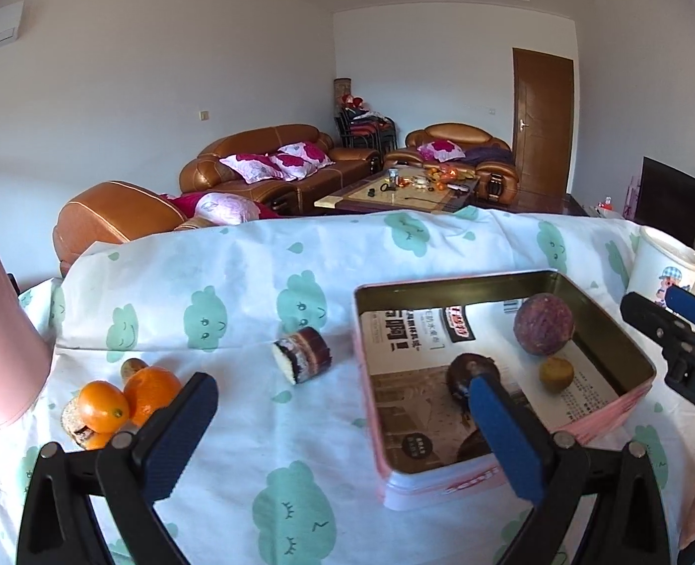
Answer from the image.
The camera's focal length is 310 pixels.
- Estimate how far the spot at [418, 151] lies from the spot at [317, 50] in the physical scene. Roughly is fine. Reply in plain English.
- The estimated distance from the spot at [418, 151] to the spot at [317, 50] is 211 cm.
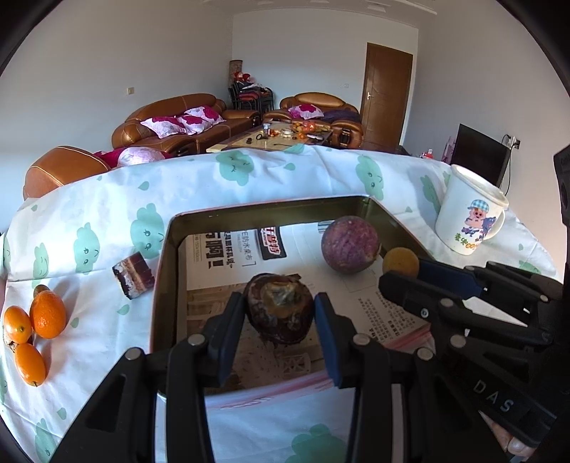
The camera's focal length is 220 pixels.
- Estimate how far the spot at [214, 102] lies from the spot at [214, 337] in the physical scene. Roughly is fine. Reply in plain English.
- The estimated distance from the spot at [214, 102] to the spot at [214, 337] is 371 cm.
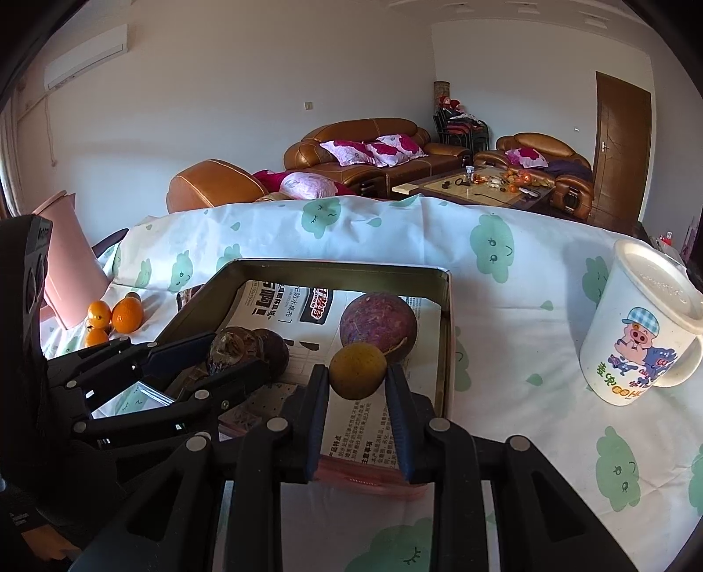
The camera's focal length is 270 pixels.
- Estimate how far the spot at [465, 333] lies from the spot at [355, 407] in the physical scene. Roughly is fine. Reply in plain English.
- The estimated distance from the spot at [465, 333] to the spot at [355, 407] is 10 cm.
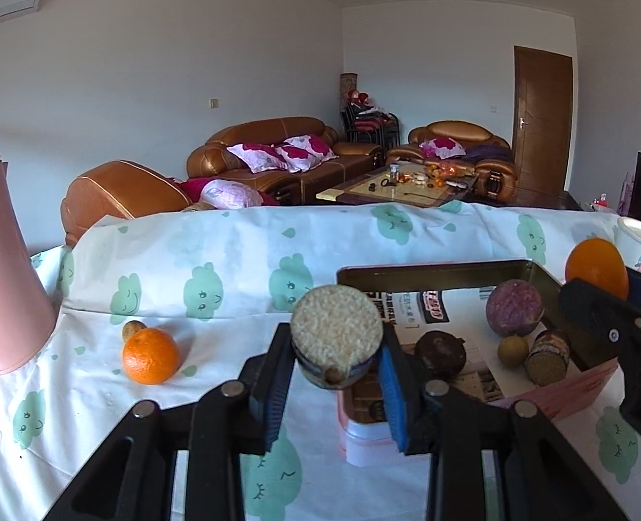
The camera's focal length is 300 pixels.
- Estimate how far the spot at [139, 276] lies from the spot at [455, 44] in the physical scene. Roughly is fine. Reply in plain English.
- The estimated distance from the spot at [139, 276] to the spot at [455, 44] is 459 cm.
